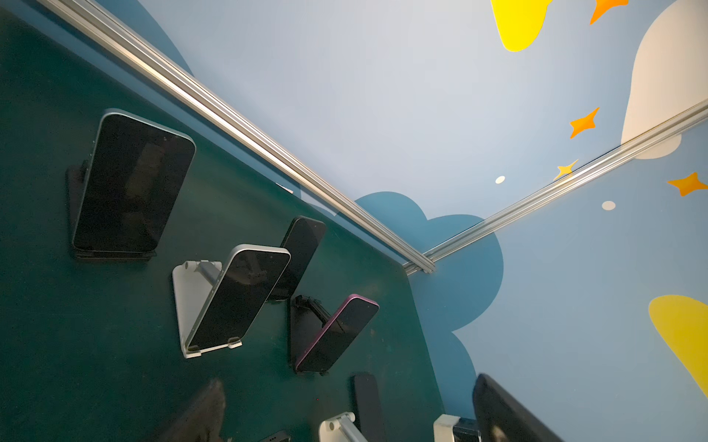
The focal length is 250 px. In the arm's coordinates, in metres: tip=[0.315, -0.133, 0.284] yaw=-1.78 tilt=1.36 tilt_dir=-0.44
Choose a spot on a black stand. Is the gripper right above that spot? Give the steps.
Black stand: pixel (306, 325)
Spot straight below the gripper: below the image
Offset right in the image ≈ 0.172 m
Offset up in the image ≈ 0.187 m
Image right, in the arm's axes = (cos(yaw), sin(yaw)) = (cos(-1.78), sin(-1.78)) = (-0.208, -0.978)
Image up, in the arm's axes = (-sin(yaw), cos(yaw)) = (0.978, -0.208)
Move = offset right · image right + offset up · image up = 0.172 · (-0.208, -0.978) + 0.187 · (0.978, -0.208) = (0.147, -0.207) m
New position = tip + move = (0.315, -0.133) + (0.147, -0.207) = (0.462, -0.340) m
Distance to move = √(0.147² + (-0.207)²) = 0.254 m
Lined up (within 0.02 m)? 0.254 ≥ 0.02, so no
